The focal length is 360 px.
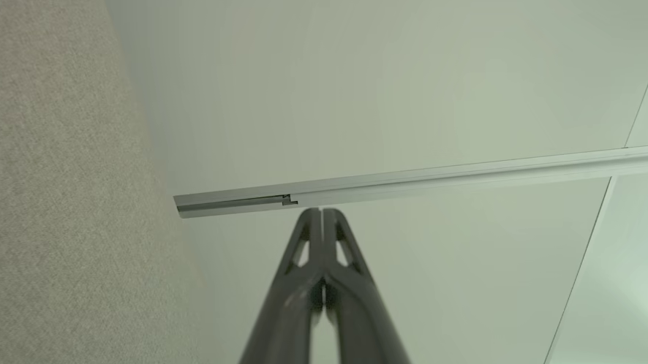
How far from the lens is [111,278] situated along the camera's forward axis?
0.868ft

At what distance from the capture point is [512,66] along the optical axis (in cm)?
67.6

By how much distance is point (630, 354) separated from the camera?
1.16 m

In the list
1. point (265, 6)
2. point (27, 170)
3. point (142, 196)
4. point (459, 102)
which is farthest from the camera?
point (459, 102)

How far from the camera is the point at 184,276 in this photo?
42.5 cm

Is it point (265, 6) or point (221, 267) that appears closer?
point (265, 6)

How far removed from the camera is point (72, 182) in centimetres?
23.8

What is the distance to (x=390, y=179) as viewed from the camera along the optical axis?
30.81 inches

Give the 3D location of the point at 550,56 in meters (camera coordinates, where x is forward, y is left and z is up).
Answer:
(0.671, -0.434, 0.240)

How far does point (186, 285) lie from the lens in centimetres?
42.4

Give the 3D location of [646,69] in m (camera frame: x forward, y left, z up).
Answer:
(0.693, -0.656, 0.229)

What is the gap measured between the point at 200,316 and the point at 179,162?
13.81 inches

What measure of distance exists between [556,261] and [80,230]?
3.458 ft

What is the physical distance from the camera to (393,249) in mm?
864

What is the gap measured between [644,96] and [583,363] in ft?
3.08

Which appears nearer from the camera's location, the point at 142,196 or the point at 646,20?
the point at 142,196

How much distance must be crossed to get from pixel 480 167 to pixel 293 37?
1.570 ft

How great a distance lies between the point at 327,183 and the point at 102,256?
54.0cm

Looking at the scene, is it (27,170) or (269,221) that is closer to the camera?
(27,170)

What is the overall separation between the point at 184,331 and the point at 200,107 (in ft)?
1.35

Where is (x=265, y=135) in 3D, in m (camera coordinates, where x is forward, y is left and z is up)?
(0.701, 0.112, 0.089)

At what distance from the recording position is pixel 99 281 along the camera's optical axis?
25.0 cm

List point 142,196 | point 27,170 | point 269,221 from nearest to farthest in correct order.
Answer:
point 27,170, point 142,196, point 269,221
